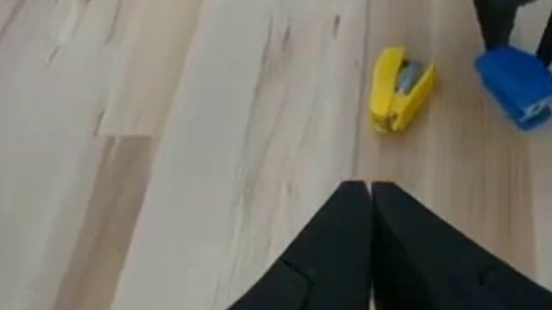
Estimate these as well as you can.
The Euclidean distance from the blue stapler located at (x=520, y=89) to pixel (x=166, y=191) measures 16.9cm.
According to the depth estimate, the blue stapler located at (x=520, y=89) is 26.3cm from the camera.
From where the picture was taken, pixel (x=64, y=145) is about 33.2cm away.
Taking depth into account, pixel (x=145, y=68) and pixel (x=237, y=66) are 5.4cm apart.
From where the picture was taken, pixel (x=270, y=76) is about 32.3cm away.
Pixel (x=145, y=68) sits 34.8cm from the camera.
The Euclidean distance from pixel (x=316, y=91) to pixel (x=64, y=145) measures 13.4cm.
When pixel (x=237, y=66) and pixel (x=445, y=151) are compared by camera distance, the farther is pixel (x=237, y=66).
